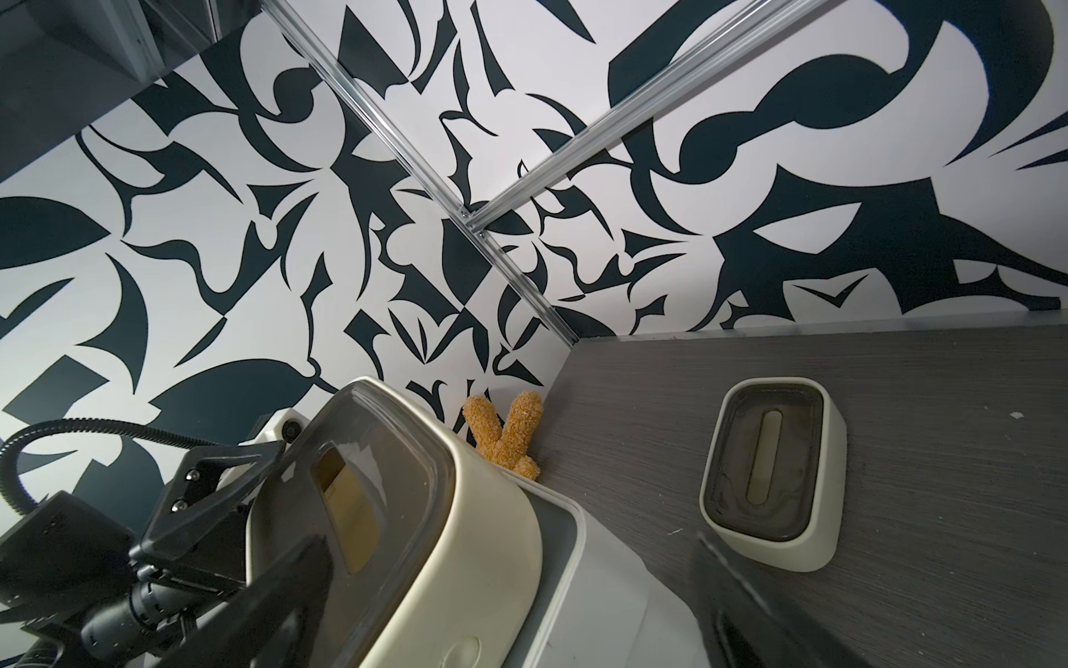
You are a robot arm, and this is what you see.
Question: If I nudge the brown plush bunny away from the dark lid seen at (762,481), which way does it travel in the photo, left or right?
1: right
2: left
Answer: 2: left

Question: If a wiper moved leftward across the whole photo, which would it pass later, the dark lid or the brown plush bunny?
1: the brown plush bunny
2: the dark lid
Answer: 1: the brown plush bunny

Question: Someone ordered these by distance from the lens, farthest first: the dark lid, then the brown plush bunny. Is that correct or wrong?
1: correct
2: wrong
Answer: 2: wrong

Question: If a ripple spread out evenly in all directions from the camera, which object would it pass first, the brown plush bunny or the dark lid?
1: the brown plush bunny
2: the dark lid
Answer: 2: the dark lid

